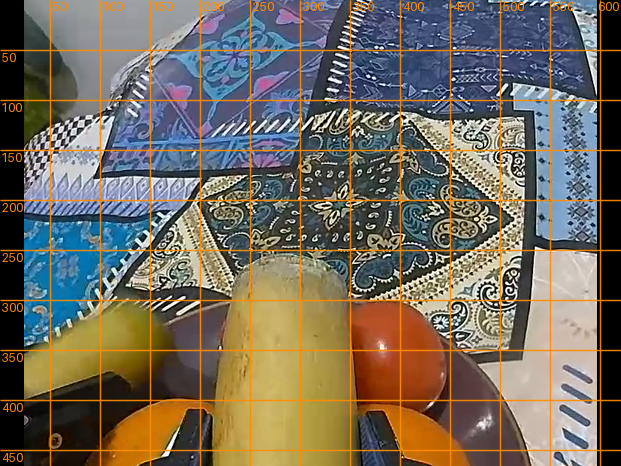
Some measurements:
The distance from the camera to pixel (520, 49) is 0.331m.
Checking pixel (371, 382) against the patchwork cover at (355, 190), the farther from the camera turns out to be the patchwork cover at (355, 190).
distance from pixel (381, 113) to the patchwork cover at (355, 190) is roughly 0.073m
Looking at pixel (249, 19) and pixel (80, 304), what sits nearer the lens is pixel (80, 304).
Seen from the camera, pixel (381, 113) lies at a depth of 0.323m.
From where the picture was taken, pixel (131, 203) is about 0.364m away.
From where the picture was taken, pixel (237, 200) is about 0.321m away.
